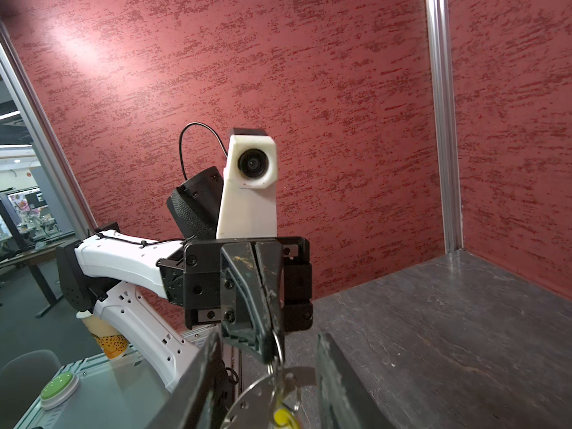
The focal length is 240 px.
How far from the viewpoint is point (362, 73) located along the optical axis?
0.656 meters

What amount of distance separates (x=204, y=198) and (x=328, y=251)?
0.583 metres

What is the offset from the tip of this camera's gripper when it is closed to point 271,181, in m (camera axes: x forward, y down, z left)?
(0.076, -0.070, 0.001)

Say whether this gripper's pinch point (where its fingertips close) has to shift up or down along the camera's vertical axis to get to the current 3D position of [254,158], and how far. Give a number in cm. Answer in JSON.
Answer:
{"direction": "up", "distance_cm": 8.5}

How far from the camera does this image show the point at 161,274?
0.963 ft

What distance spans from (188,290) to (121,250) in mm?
237

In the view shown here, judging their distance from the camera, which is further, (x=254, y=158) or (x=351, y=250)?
(x=351, y=250)

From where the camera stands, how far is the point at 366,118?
0.689 meters

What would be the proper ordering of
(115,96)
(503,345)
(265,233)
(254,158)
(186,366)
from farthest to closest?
1. (115,96)
2. (503,345)
3. (186,366)
4. (265,233)
5. (254,158)

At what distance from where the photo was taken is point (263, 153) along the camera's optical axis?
0.547 feet

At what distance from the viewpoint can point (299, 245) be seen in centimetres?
20.9

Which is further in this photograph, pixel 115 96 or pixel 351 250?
pixel 351 250

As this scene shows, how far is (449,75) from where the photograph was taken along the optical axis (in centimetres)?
67.3

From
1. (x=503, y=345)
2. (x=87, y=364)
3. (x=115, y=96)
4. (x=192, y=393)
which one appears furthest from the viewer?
(x=87, y=364)

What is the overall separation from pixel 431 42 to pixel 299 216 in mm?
555

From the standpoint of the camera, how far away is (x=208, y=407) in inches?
2.85

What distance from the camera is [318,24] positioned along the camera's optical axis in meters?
0.603

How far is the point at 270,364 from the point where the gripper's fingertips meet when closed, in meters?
0.024

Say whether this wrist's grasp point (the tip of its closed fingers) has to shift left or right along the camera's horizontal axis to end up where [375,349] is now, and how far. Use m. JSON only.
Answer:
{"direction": "right", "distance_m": 0.201}

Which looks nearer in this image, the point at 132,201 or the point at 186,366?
the point at 186,366

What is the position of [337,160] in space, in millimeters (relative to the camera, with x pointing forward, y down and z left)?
(704, -146, -143)

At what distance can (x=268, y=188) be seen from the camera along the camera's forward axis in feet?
0.613

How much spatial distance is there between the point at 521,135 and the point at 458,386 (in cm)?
50.2

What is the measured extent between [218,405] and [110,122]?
0.649m

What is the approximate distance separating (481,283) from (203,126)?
2.567 feet

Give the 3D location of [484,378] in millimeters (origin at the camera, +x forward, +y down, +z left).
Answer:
(459, 266, -342)

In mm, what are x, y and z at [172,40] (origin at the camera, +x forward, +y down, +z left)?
(547, -393, 274)
